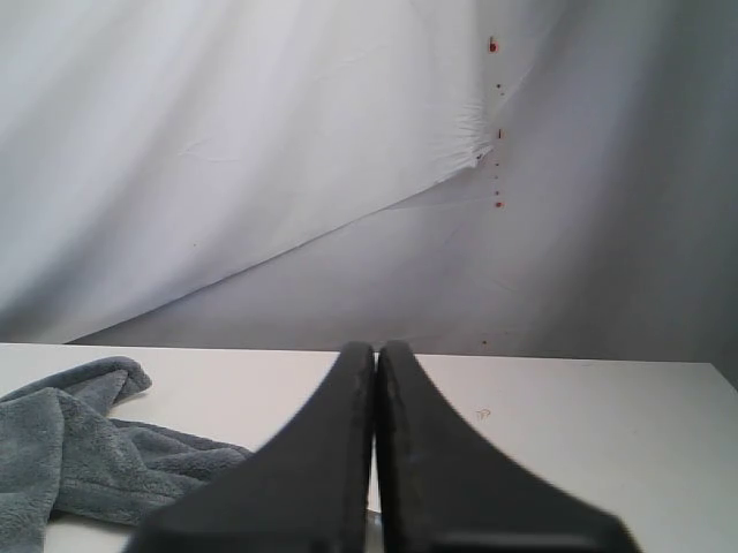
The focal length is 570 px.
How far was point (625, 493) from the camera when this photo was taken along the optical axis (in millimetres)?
483

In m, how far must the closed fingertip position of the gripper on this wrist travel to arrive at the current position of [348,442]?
0.045

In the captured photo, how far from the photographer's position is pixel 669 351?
101.9cm

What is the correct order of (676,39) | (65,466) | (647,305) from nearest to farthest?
(65,466), (676,39), (647,305)

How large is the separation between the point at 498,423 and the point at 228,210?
24.07 inches

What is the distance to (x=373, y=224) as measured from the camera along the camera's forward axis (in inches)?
39.14

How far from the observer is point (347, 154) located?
957 mm

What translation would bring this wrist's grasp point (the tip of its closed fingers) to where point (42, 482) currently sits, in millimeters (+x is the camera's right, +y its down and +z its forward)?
(-252, 143, 320)

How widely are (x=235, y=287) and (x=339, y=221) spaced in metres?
0.230

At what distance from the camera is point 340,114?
36.81 inches

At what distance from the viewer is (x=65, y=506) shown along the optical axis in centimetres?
45.5

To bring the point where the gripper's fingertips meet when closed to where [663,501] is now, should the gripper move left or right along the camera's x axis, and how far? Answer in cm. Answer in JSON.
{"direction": "right", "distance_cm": 24.1}

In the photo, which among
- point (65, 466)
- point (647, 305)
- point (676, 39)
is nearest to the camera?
point (65, 466)

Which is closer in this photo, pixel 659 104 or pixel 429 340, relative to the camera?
pixel 659 104

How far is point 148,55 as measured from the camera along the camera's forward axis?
91.2cm

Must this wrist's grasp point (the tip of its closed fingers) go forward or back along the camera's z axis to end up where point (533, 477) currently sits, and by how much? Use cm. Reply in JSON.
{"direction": "back", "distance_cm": 5.2}

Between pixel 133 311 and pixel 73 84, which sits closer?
pixel 73 84

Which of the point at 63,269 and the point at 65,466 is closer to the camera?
the point at 65,466

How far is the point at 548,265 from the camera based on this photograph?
993 millimetres

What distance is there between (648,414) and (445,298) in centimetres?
46.2

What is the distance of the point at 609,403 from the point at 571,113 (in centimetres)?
49.7

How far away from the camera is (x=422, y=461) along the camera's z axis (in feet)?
0.232

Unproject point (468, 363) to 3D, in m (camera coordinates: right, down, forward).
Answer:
(0.126, 0.139, 0.712)

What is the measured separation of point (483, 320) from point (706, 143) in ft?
1.509

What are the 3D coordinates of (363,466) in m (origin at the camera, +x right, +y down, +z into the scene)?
(-0.001, 0.027, 0.072)

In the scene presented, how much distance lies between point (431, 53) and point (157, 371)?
614 millimetres

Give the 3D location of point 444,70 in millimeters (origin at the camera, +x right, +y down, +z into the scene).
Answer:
(121, -288, 903)
